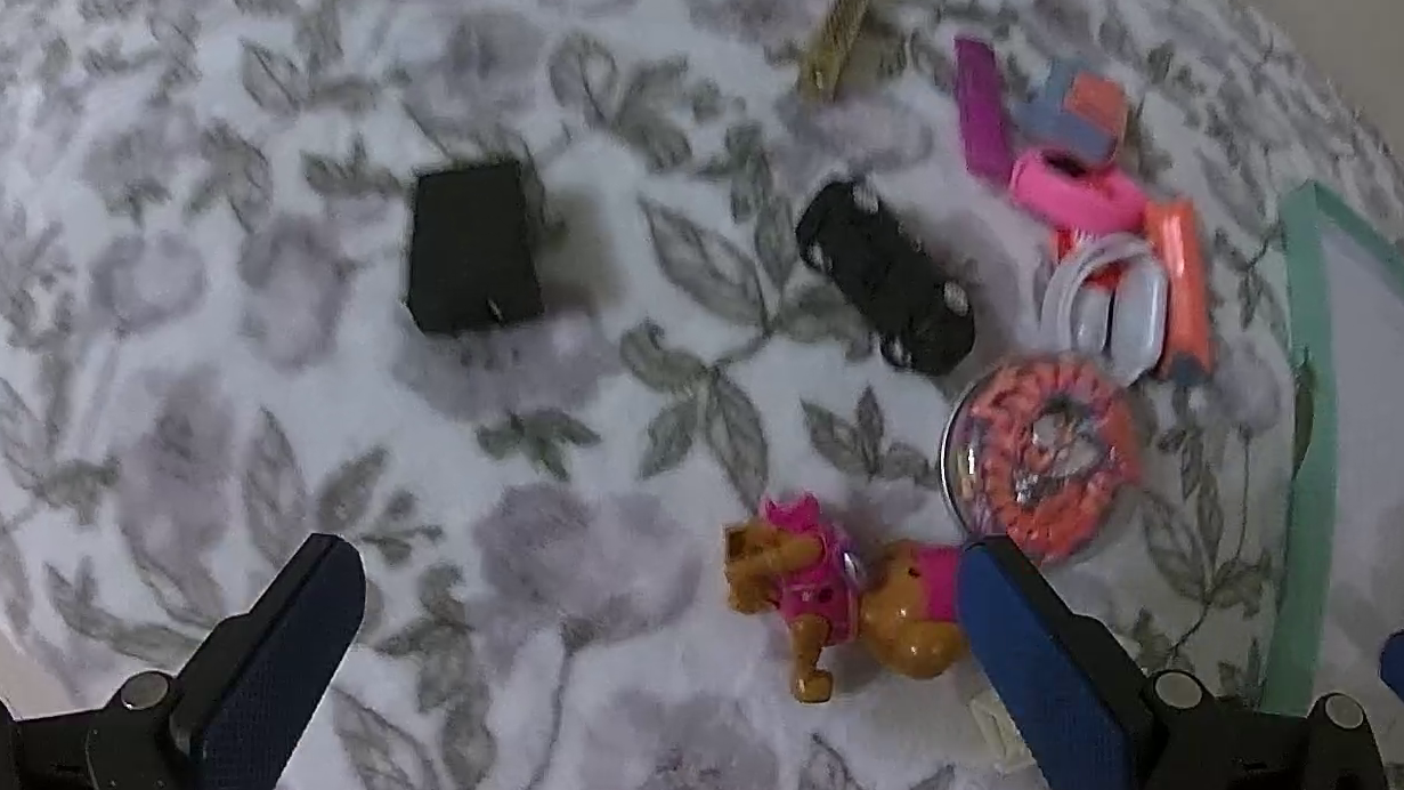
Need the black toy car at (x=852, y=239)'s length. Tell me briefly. Around 71 mm, longest side.
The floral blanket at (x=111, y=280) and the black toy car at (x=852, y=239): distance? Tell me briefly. approx 289 mm
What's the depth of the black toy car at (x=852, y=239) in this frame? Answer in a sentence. The black toy car at (x=852, y=239) sits about 219 mm away.
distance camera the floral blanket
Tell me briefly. About 225 mm.
